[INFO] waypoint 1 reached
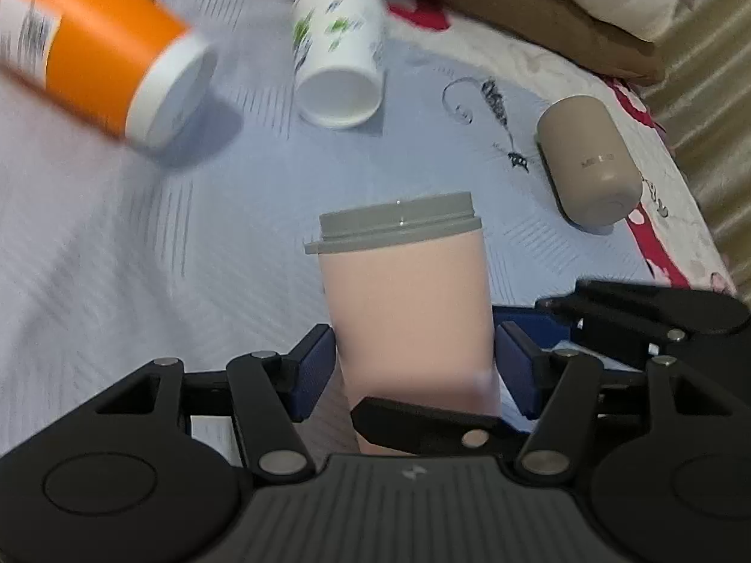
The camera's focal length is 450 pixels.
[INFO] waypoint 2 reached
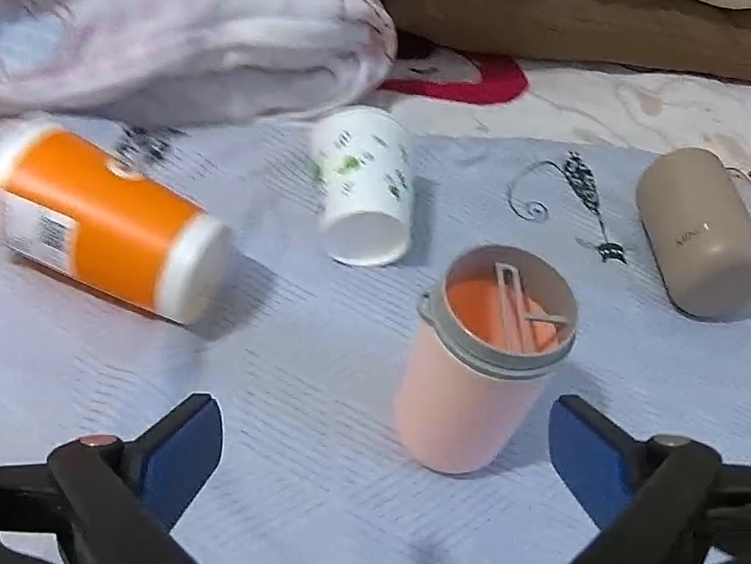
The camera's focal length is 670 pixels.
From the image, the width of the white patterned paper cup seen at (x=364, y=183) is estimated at 58 mm.
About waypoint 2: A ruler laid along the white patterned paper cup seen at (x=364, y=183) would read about 101 mm.
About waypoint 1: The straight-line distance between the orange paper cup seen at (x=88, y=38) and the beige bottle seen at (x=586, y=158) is 353 mm.
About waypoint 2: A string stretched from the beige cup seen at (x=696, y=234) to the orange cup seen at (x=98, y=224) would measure 361 mm.
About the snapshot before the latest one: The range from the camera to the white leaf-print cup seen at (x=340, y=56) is 242 mm.
